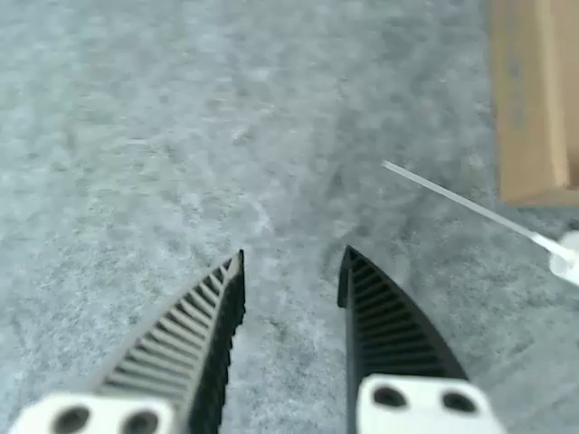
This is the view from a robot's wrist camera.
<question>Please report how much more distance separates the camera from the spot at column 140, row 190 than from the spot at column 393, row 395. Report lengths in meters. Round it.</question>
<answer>0.15</answer>
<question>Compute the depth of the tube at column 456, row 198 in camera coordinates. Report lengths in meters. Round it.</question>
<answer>0.21</answer>
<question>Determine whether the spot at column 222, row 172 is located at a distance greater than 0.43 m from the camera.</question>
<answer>no</answer>
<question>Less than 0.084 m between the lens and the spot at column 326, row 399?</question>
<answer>no</answer>
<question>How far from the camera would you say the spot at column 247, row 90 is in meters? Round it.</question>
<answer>0.23</answer>
